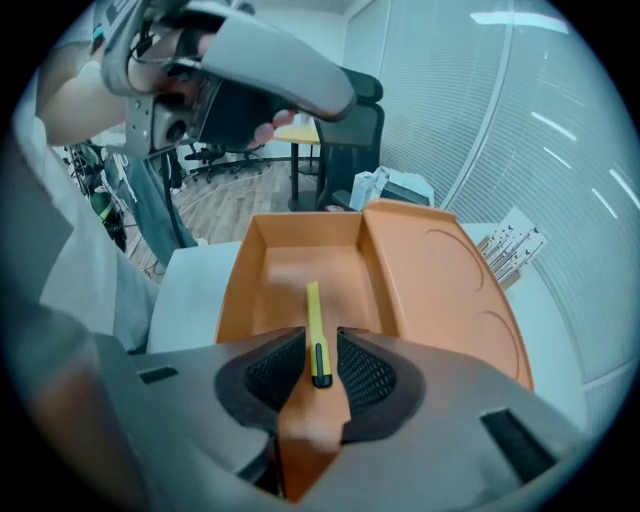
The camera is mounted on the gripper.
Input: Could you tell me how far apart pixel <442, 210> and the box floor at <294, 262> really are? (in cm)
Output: 21.5 cm.
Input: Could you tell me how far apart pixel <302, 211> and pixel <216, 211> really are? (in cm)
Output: 98.9 cm.
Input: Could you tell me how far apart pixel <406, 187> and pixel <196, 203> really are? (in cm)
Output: 225.9 cm.
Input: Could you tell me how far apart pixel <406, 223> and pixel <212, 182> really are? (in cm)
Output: 273.2 cm.
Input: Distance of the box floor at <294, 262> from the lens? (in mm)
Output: 189 mm.
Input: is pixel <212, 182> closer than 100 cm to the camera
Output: Nope.
